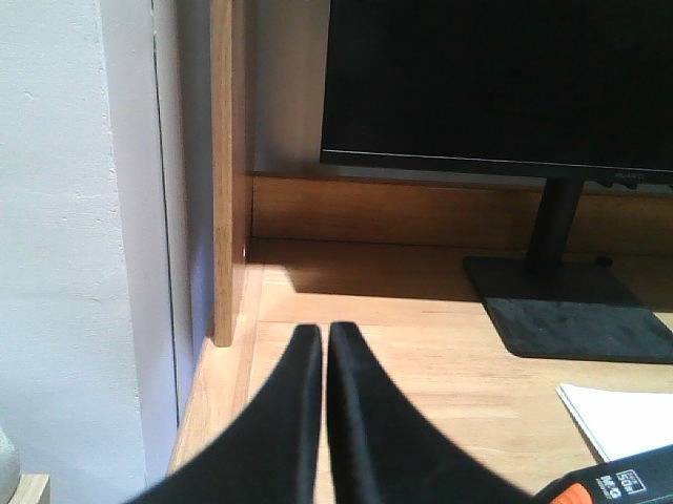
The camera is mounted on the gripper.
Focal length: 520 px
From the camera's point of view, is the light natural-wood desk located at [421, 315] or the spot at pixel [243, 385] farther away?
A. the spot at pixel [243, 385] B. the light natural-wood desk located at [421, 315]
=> B.
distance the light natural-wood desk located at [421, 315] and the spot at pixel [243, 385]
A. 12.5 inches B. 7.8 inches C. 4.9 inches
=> B.
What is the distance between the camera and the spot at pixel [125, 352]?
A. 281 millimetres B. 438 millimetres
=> B.
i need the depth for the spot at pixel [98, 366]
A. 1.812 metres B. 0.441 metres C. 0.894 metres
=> B.
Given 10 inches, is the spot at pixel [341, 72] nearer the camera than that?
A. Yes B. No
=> B.
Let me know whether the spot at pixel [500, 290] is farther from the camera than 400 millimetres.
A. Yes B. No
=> A.
